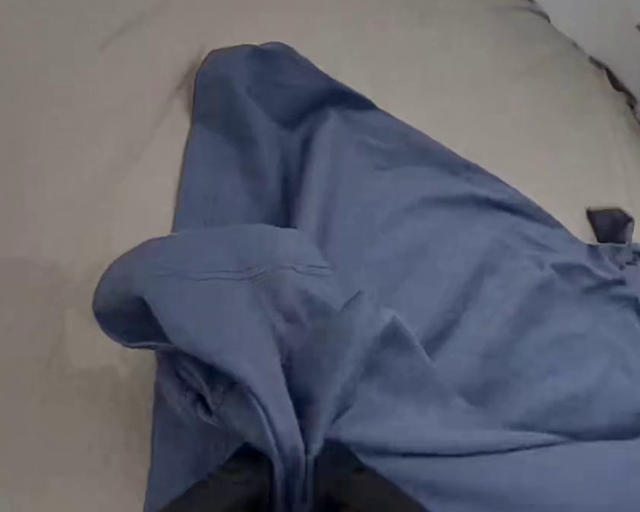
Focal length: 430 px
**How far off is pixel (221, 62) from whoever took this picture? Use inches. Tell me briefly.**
It's about 10.1in away.

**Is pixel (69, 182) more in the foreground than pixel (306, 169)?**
yes

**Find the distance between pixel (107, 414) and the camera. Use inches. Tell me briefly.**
About 6.1in.

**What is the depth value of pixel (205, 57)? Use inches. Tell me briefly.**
The depth is 10.4in.

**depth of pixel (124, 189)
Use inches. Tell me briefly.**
Pixel (124, 189) sits about 7.9in away.

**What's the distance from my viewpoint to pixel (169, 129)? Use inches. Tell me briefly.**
The depth is 9.0in.

